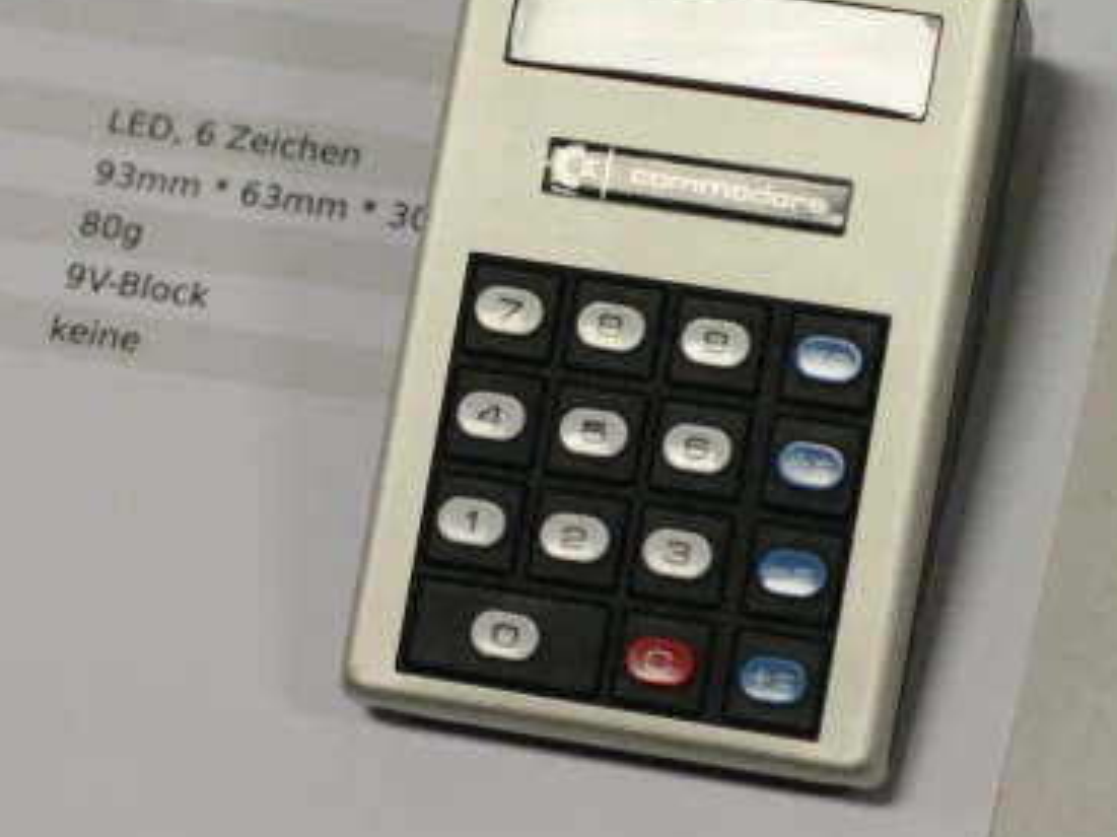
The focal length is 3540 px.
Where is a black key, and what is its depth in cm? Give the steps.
Location: (506, 640)
Endpoints: (409, 625), (601, 655)
Size in pixels = √((601 - 409)² + (655 - 625)²) = 194 px
Physical size ≈ 2.2 cm
Depth = focal length · physical size / size in pixels = 3540 · 2.2 / 194 = 40.1 cm
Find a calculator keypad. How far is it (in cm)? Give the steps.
Location: (643, 494)
Endpoints: (473, 683), (820, 311)
Size in pixels = √((820 - 473)² + (683 - 311)²) = 509 px
Physical size ≈ 5.7 cm
Depth = focal length · physical size / size in pixels = 3540 · 5.7 / 509 = 39.6 cm
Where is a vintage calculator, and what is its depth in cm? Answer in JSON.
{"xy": [689, 342], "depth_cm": 39.5}
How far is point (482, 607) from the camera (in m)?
0.40
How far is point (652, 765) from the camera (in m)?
0.41
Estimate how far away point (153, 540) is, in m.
0.42
